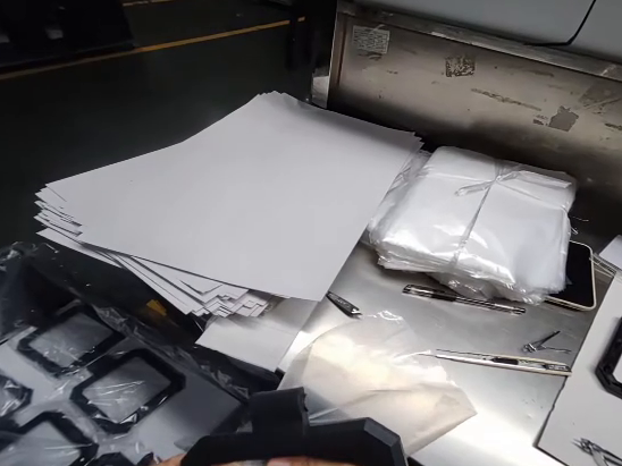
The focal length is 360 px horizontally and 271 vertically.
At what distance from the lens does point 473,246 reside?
1.366 feet

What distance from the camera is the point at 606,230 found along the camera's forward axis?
1.782 feet

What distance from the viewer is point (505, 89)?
0.532 metres

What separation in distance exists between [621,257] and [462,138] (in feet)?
1.157

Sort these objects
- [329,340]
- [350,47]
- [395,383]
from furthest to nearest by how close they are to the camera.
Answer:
[350,47] > [329,340] > [395,383]

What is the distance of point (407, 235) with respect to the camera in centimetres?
44.0

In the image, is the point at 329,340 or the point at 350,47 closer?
the point at 329,340

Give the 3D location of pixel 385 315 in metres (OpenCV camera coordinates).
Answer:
(0.091, 0.132, 0.418)

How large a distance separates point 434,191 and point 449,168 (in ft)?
0.228

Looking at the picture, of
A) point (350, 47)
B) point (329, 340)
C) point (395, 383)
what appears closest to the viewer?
point (395, 383)

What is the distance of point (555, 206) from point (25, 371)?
0.947m

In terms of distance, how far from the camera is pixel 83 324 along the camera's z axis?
28.76 inches

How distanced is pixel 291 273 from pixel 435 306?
18.8 centimetres

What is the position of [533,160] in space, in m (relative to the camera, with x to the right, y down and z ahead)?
(0.375, -0.161, 0.591)

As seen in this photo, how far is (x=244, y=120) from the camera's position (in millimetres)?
681

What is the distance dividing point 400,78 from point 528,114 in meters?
0.222

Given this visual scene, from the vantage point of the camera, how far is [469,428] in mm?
326

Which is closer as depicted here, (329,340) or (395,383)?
(395,383)

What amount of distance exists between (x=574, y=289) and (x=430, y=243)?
0.212 m

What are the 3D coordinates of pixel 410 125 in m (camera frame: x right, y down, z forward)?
(0.186, -0.262, 0.666)

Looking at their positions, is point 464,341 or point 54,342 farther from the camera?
point 54,342

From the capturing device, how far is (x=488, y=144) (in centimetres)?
62.3

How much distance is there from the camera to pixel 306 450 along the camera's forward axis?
0.685 feet
